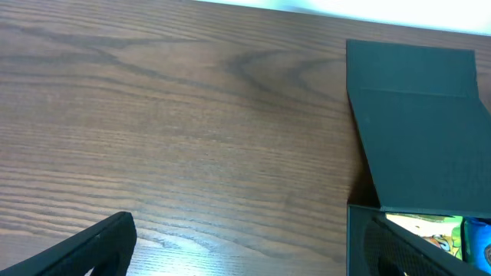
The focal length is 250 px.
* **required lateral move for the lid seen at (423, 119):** Right
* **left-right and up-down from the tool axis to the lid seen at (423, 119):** 240 millimetres to the right, 52 millimetres down
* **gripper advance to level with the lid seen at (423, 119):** 244 millimetres
